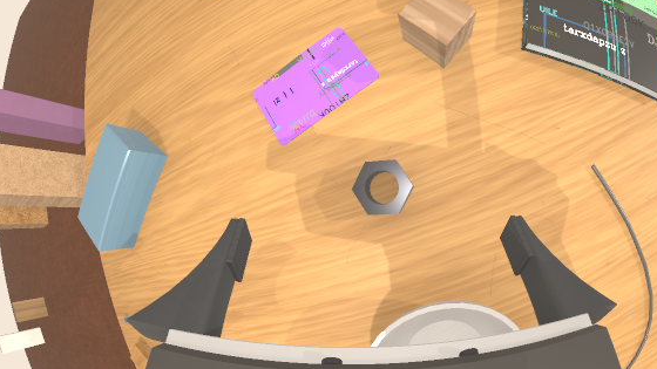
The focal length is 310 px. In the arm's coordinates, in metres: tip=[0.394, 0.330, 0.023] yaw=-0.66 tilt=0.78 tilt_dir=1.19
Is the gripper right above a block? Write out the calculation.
Block: at (437, 24)
Where the gripper would land if it went straight down: (401, 216)
Gap right in the picture ≈ 0.028 m
Gap up in the picture ≈ 0.112 m
Picture right, in the arm's axes = (cos(yaw), sin(yaw)) = (cos(-0.66), sin(-0.66)) = (0.790, -0.613)
Picture up, in the arm's axes = (-sin(yaw), cos(yaw)) = (0.613, 0.790)
Move = gap right × picture right + gap up × picture up = 0.028 × (0.790, -0.613) + 0.112 × (0.613, 0.790) = (0.091, 0.071) m
Goal = tip + move = (0.394, 0.330) + (0.091, 0.071) = (0.485, 0.401) m
Distance to move = √(0.091² + 0.071²) = 0.115 m
Lined up (within 0.02 m)? 0.115 ≥ 0.02, so no
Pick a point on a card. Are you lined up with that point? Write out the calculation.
Card: at (313, 84)
Where the gripper would land if it went straight down: (401, 216)
Gap right in the picture ≈ -0.061 m
Gap up in the picture ≈ 0.093 m
Picture right, in the arm's axes = (cos(yaw), sin(yaw)) = (cos(-0.66), sin(-0.66)) = (0.790, -0.613)
Picture up, in the arm's axes = (-sin(yaw), cos(yaw)) = (0.613, 0.790)
Move = gap right × picture right + gap up × picture up = -0.061 × (0.790, -0.613) + 0.093 × (0.613, 0.790) = (0.009, 0.111) m
Goal = tip + move = (0.394, 0.330) + (0.009, 0.111) = (0.403, 0.441) m
Distance to move = √(0.009² + 0.111²) = 0.111 m
Lined up (within 0.02 m)? 0.111 ≥ 0.02, so no
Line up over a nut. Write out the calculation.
Nut: at (364, 188)
Where the gripper would land if it went straight down: (401, 216)
Gap right in the picture ≈ -0.021 m
Gap up in the picture ≈ 0.018 m
Picture right, in the arm's axes = (cos(yaw), sin(yaw)) = (cos(-0.66), sin(-0.66)) = (0.790, -0.613)
Picture up, in the arm's axes = (-sin(yaw), cos(yaw)) = (0.613, 0.790)
Move = gap right × picture right + gap up × picture up = -0.021 × (0.790, -0.613) + 0.018 × (0.613, 0.790) = (-0.006, 0.027) m
Goal = tip + move = (0.394, 0.330) + (-0.006, 0.027) = (0.388, 0.357) m
Distance to move = √((-0.006)² + 0.027²) = 0.028 m
Lined up to begin with (within 0.02 m)? 0.028 ≥ 0.02, so no
